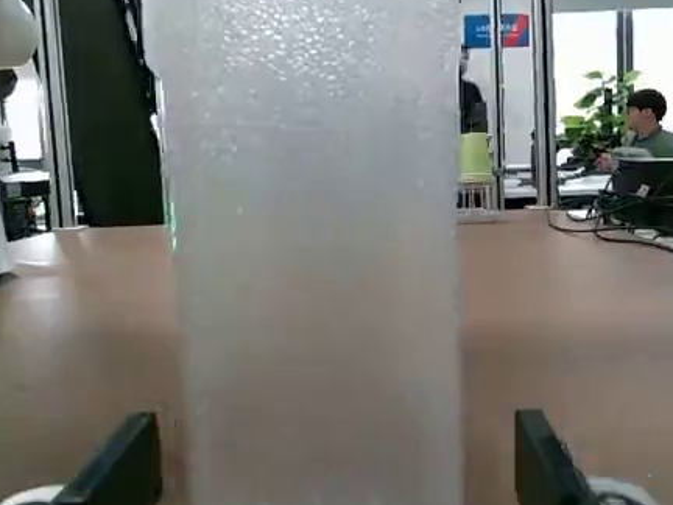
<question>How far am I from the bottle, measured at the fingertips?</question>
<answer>The bottle is 7.2cm away.</answer>
